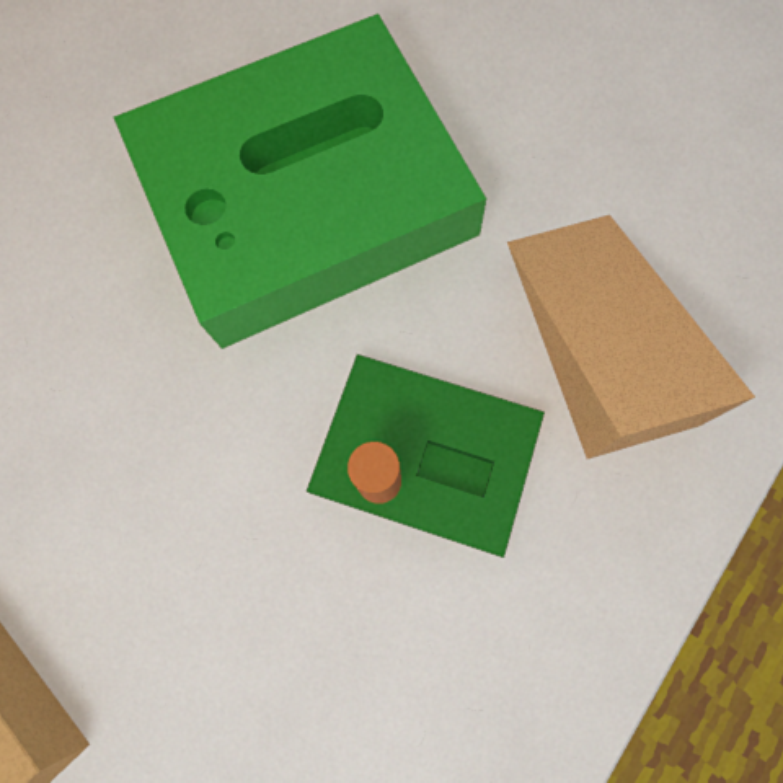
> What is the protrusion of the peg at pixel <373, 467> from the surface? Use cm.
5
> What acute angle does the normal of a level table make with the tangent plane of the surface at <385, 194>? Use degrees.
90
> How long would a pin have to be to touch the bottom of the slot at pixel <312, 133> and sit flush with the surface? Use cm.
3
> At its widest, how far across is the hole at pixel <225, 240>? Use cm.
1
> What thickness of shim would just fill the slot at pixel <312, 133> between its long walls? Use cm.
3
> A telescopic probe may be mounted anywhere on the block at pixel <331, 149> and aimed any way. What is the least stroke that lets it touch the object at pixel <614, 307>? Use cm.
2
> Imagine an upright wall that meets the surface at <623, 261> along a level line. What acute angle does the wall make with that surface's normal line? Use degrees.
24
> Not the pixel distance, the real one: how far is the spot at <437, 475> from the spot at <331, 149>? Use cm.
21
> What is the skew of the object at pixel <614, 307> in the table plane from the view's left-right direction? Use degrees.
74
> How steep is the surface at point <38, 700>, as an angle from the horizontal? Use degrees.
90
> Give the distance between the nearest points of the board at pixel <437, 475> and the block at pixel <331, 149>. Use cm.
4
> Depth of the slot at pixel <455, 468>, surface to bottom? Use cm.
1
